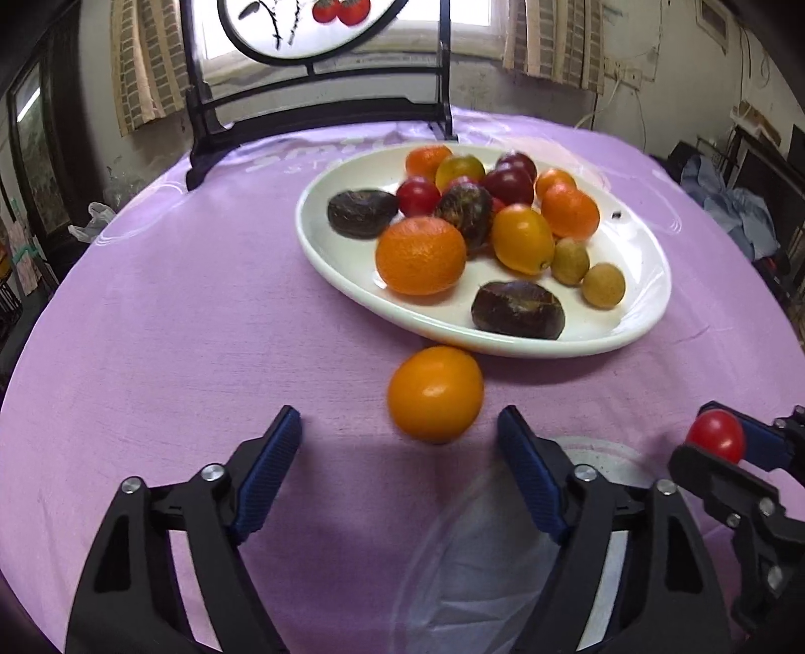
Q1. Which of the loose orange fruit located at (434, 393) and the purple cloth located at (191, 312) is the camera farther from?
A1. Between the loose orange fruit located at (434, 393) and the purple cloth located at (191, 312), the one lying at greater depth is the purple cloth.

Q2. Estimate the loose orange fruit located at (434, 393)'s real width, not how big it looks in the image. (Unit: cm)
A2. Width-wise, the loose orange fruit located at (434, 393) comes in at 3.5 centimetres.

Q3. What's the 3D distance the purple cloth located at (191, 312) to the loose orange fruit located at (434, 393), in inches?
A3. The direct distance between the purple cloth located at (191, 312) and the loose orange fruit located at (434, 393) works out to 6.3 inches.

